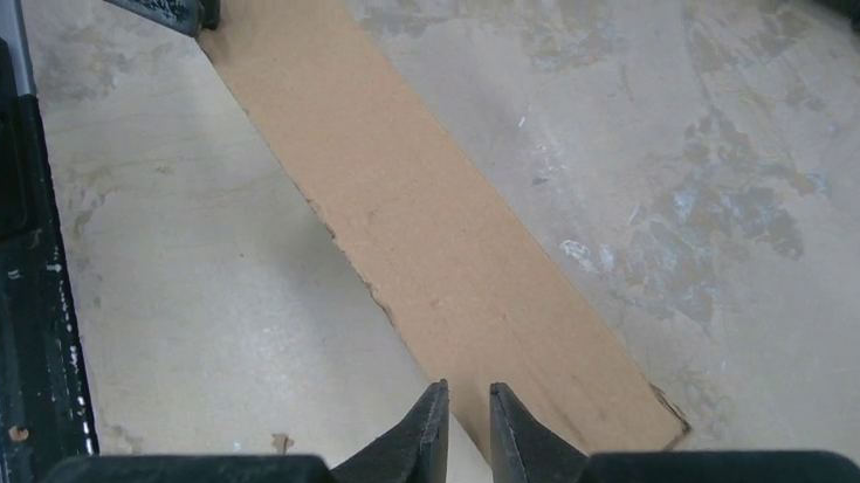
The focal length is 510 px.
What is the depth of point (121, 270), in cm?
39.2
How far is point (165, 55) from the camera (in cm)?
44.1
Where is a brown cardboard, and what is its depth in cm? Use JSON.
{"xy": [489, 312], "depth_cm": 17.6}
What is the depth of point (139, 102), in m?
0.431
